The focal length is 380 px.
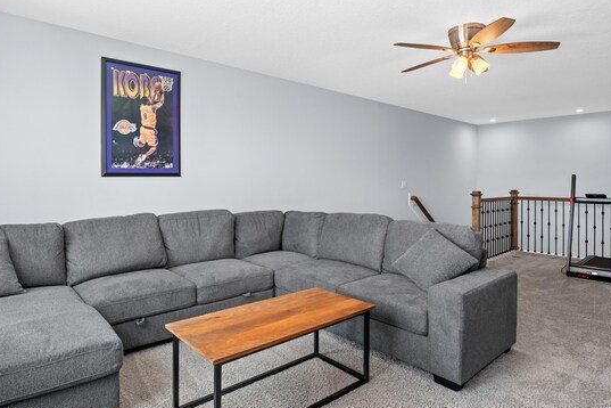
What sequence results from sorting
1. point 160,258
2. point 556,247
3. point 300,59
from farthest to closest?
1. point 556,247
2. point 300,59
3. point 160,258

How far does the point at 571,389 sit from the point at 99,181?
12.2 ft

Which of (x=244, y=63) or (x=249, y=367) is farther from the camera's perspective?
(x=244, y=63)

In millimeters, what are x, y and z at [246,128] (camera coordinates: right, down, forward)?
(-672, -859, 4281)

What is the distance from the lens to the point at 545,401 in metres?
2.15

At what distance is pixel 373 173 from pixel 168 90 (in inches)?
131

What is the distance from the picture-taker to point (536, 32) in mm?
3097

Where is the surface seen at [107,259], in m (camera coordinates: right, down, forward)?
(-1.54, 0.43, 2.95)

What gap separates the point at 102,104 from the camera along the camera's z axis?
324 cm

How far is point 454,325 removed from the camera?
2200mm

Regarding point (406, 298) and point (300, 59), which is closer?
point (406, 298)

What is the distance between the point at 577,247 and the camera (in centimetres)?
705

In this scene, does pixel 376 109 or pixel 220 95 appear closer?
pixel 220 95

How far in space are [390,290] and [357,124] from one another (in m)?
3.40

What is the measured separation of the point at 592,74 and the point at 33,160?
222 inches

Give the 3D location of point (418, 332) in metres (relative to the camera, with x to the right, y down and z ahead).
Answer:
(0.69, 0.79, 2.39)

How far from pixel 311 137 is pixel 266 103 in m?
0.80

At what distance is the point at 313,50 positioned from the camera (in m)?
3.60

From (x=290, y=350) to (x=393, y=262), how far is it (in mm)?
1073

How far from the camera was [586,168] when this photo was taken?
6.93 meters

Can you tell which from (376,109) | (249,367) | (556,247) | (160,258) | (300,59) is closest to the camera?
(249,367)

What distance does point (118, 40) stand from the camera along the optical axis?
10.9 ft

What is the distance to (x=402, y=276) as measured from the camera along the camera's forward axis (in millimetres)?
3045
